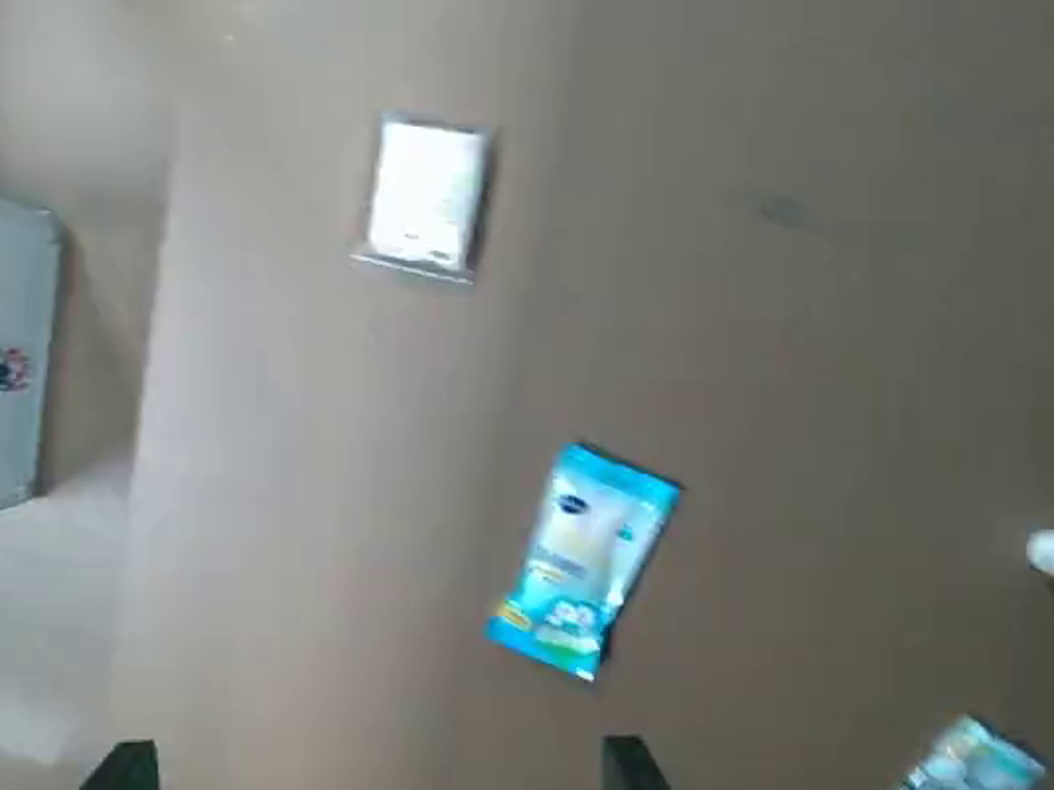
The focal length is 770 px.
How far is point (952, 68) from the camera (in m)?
0.530
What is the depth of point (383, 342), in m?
0.614
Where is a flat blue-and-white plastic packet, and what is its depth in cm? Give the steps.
Pixel: (585, 563)
Endpoints: (537, 661), (625, 460)
Span in pixels = √((625 - 537)² + (661 - 460)²) = 219 px
Real span ≈ 17.9 cm
Depth = focal length × real span / span in pixels = 770 × 17.9 / 219 = 62.9 cm
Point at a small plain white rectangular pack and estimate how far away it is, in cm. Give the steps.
Pixel: (427, 194)
Endpoints: (372, 185), (486, 209)
Span in pixels = √((486 - 372)² + (209 - 185)²) = 116 px
Real span ≈ 8.9 cm
Depth = focal length × real span / span in pixels = 770 × 8.9 / 116 = 59.1 cm
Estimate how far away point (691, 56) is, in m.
0.549
